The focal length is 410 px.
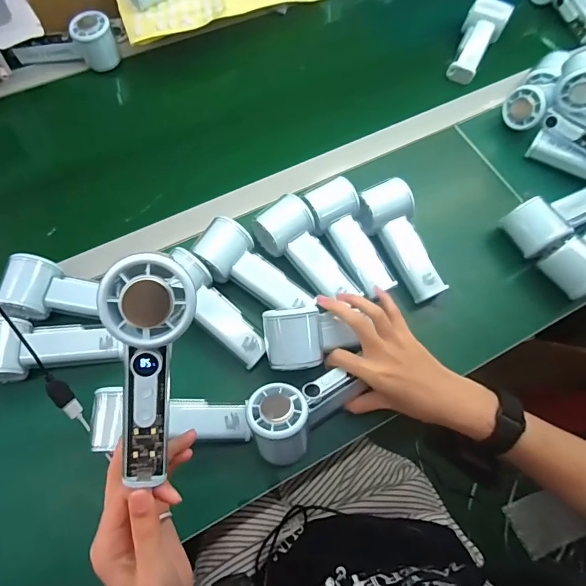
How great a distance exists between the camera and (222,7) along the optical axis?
23.20 inches

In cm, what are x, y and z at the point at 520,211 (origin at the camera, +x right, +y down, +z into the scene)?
(28.4, -10.3, 54.3)

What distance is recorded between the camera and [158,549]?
26.8 cm

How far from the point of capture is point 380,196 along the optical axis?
0.514m

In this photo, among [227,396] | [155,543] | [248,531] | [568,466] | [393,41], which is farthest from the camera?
[393,41]

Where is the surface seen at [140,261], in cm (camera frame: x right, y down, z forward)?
(-9.1, -1.9, 23.8)

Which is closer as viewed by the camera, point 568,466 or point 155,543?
point 155,543

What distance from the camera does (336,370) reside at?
42.7 cm

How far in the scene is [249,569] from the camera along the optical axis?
52.0 centimetres

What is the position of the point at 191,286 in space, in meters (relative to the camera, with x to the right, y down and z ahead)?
(-0.063, -0.004, 0.249)

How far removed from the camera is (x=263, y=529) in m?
0.553

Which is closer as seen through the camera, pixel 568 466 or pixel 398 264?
pixel 568 466

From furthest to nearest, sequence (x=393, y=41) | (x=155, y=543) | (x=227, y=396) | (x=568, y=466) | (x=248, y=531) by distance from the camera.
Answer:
(x=393, y=41), (x=248, y=531), (x=227, y=396), (x=568, y=466), (x=155, y=543)

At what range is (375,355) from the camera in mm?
414

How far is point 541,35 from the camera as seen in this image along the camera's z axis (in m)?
0.814

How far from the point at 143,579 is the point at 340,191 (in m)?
0.418

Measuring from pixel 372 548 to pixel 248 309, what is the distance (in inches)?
12.15

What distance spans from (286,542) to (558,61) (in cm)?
75.4

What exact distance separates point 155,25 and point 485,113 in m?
0.515

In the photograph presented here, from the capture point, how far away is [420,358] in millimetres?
422

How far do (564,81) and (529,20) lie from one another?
37.5cm

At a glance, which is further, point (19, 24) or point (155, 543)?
point (19, 24)

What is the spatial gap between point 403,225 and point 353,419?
0.773 feet
